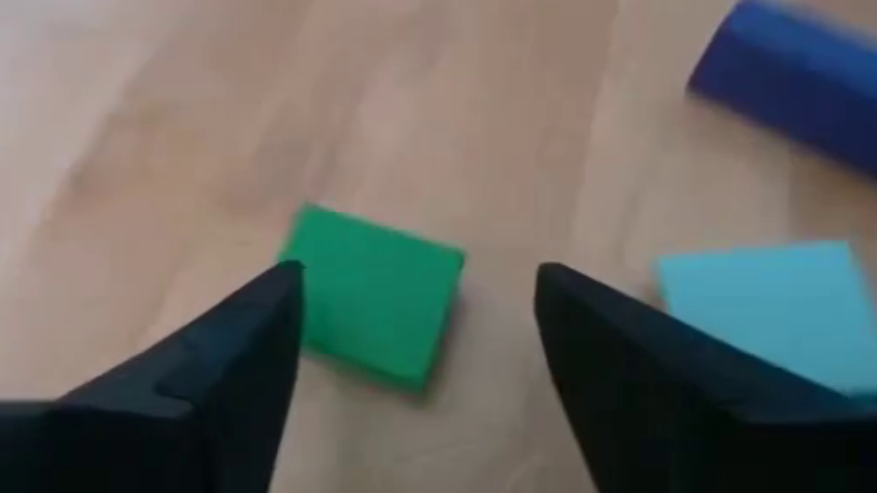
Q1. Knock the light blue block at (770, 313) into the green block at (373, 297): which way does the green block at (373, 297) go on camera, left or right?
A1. left

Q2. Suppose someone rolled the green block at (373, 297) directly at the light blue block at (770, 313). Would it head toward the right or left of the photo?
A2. right

